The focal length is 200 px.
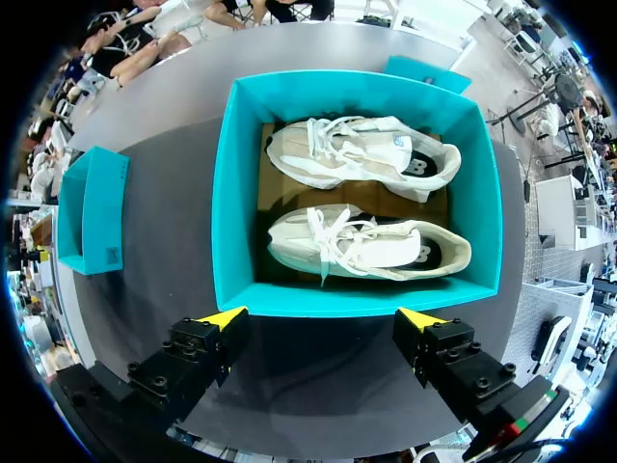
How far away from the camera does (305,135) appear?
252 mm

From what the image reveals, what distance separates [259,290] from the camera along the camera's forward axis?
0.269 m

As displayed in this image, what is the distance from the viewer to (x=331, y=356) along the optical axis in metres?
0.343

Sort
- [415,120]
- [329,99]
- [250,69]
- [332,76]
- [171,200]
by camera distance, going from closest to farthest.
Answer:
[332,76], [329,99], [415,120], [171,200], [250,69]

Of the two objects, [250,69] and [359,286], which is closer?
[359,286]

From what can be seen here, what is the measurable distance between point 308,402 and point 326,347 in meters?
0.169

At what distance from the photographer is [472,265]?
262 mm

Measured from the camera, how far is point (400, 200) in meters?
0.333

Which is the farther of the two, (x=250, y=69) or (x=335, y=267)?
(x=250, y=69)

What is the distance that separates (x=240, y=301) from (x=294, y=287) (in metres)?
0.090

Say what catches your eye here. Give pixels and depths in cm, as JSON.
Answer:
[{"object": "teal shoebox", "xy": [232, 204], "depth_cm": 23.2}]

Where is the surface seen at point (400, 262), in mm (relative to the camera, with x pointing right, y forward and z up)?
(88, 215, -29)

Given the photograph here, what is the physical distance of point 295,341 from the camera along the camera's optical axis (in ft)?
1.123

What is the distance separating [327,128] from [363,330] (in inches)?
13.34

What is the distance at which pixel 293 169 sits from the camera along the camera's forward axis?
0.924 ft

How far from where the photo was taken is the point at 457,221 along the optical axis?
0.306 meters

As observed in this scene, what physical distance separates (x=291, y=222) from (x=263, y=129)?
20.0 centimetres

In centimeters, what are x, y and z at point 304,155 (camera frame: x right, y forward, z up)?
(-2.4, 25.6, 10.9)
